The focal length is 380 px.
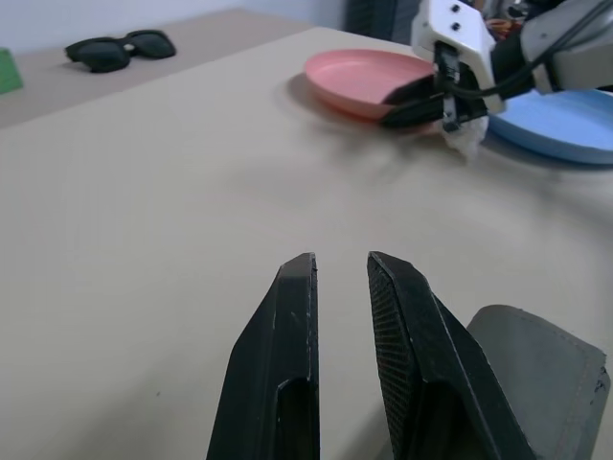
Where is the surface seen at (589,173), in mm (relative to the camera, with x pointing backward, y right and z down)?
(-332, 250, -50)

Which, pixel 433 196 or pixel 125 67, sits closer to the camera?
pixel 433 196

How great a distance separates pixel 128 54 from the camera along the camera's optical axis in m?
0.503

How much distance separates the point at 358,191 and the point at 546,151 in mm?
191

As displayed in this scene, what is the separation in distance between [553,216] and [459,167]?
0.268 ft

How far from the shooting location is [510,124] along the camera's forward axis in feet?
1.160

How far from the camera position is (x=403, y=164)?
0.325m

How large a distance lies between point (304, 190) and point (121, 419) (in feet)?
0.625

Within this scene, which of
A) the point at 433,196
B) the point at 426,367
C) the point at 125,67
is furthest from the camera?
the point at 125,67

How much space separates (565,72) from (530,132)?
0.068m

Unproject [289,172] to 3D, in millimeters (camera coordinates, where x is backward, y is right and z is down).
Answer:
(-309, -14, -48)

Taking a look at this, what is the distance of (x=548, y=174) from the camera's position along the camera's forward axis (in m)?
0.326

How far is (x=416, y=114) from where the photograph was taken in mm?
356

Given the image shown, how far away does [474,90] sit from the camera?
304 mm

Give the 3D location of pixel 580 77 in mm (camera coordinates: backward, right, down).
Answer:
(-278, 203, -114)

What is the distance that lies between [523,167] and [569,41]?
10.2cm

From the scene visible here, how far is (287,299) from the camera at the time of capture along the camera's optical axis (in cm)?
7.3

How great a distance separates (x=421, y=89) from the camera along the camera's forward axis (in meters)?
0.365

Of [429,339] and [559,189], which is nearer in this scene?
[429,339]

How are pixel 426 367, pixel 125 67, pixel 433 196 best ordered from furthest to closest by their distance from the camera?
pixel 125 67 > pixel 433 196 > pixel 426 367

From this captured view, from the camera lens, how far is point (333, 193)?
0.290 metres

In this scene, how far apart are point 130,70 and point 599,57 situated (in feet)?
1.593
